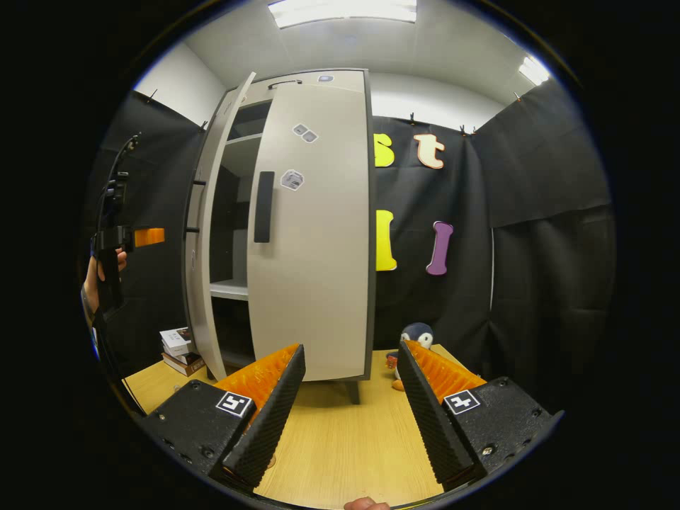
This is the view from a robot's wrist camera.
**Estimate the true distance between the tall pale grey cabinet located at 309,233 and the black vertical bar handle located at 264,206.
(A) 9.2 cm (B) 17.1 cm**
A

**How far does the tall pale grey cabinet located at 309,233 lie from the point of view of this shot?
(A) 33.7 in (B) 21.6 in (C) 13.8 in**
C

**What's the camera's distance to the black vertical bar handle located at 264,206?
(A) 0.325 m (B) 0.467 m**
A

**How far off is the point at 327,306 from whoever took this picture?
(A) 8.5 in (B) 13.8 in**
B

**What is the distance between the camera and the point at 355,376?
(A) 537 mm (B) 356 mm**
B

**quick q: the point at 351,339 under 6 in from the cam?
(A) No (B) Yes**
A

